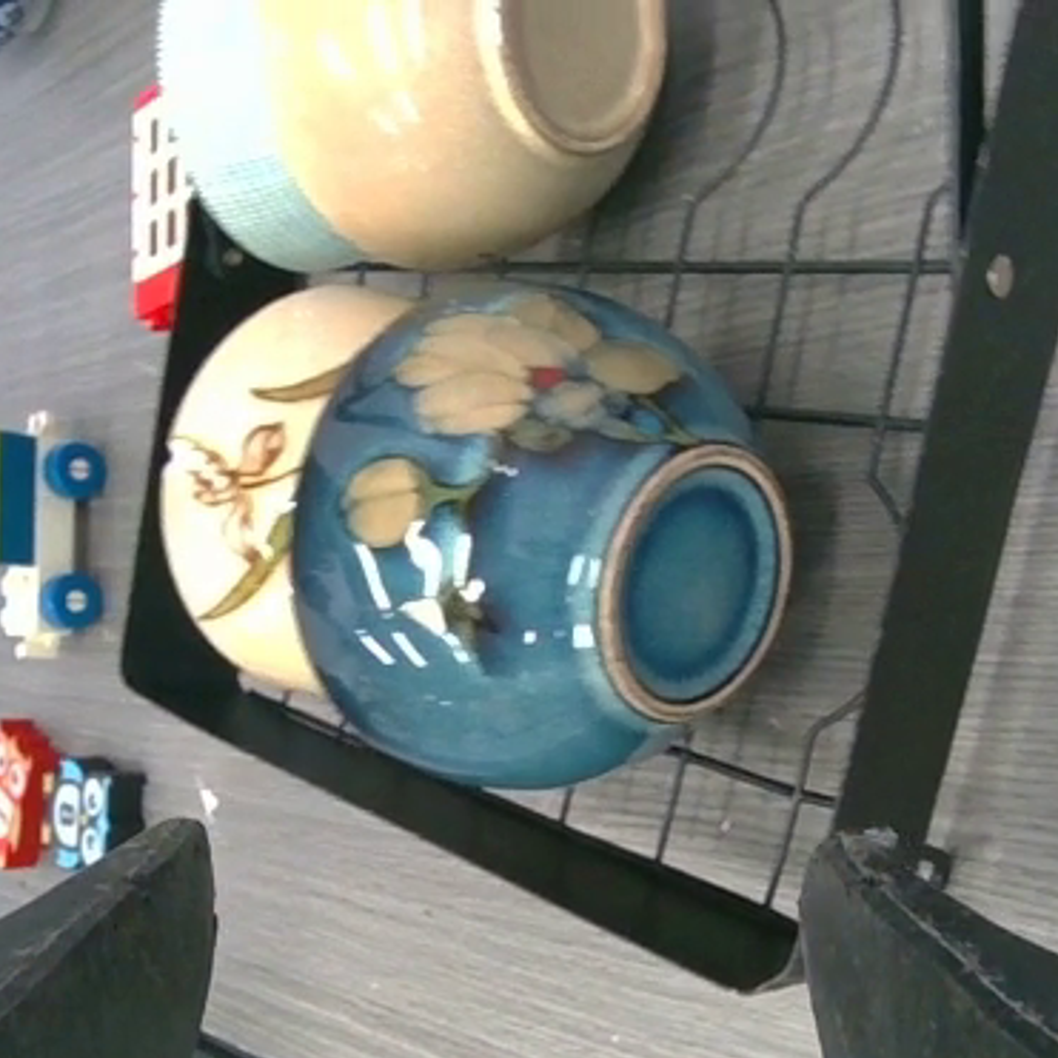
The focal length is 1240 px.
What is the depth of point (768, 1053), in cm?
33.5
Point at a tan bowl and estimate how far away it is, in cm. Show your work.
Location: (255, 400)
Opposite edges: (222, 651), (311, 286)
Span in the image = √((311 − 222)² + (651 − 286)²) = 376 px
Real span ≈ 9.8 cm
Depth = focal length × real span / span in the image = 1240 × 9.8 / 376 = 32.3 cm
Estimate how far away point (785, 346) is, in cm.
33.2
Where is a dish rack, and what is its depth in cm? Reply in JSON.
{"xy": [782, 221], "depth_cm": 33.3}
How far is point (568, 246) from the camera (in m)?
0.385
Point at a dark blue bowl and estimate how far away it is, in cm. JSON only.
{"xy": [540, 514], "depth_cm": 24.2}
